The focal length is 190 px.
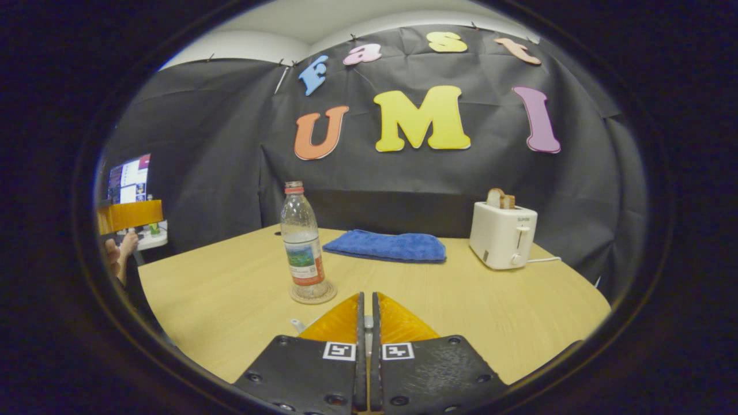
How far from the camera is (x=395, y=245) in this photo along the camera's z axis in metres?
0.547

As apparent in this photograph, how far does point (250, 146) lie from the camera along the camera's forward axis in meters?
0.846

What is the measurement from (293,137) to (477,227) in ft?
3.334

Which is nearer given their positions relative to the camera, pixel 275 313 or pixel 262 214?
pixel 275 313

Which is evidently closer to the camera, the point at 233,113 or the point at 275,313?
the point at 275,313

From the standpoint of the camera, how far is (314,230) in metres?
0.281

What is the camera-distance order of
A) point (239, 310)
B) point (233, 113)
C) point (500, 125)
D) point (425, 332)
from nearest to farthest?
point (425, 332)
point (239, 310)
point (500, 125)
point (233, 113)

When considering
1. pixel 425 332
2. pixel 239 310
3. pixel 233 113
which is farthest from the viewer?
pixel 233 113

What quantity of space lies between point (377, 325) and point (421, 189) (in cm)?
62.0

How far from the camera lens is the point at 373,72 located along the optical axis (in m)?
0.675

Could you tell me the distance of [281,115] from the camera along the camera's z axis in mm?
897

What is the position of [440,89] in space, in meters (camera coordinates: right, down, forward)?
(0.285, -0.569, 0.555)

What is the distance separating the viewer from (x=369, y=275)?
1.326 ft

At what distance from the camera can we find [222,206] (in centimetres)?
77.0

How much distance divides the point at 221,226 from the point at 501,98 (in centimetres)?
148.9

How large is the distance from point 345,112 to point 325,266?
2.537 feet

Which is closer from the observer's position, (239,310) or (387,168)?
(239,310)

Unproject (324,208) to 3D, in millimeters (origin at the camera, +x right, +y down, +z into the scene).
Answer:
(-214, -20, 836)

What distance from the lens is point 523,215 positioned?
0.323 m

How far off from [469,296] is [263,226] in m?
1.090

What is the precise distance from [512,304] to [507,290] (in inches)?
2.11

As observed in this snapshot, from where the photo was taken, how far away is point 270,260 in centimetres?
45.7

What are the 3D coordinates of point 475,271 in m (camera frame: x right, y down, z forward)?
(0.265, 0.169, 0.389)
